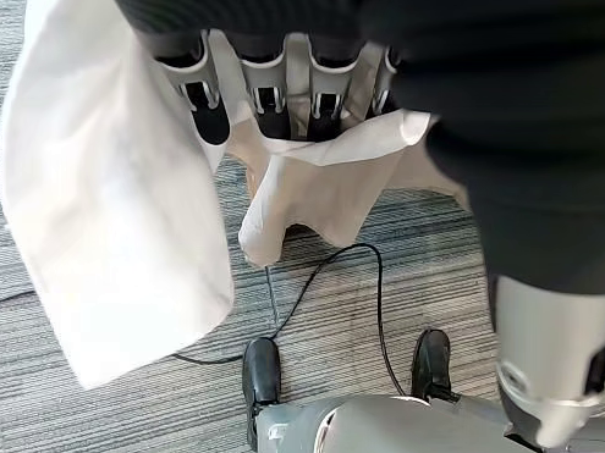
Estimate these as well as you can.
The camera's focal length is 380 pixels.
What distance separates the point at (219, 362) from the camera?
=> It's roughly 0.655 m from the lens.
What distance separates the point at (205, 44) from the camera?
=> It's roughly 0.112 m from the lens.
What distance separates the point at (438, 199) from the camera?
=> It's roughly 0.762 m from the lens.
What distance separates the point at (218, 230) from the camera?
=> It's roughly 0.158 m from the lens.
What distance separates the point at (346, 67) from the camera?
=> It's roughly 0.126 m from the lens.
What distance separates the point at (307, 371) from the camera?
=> It's roughly 0.666 m from the lens.
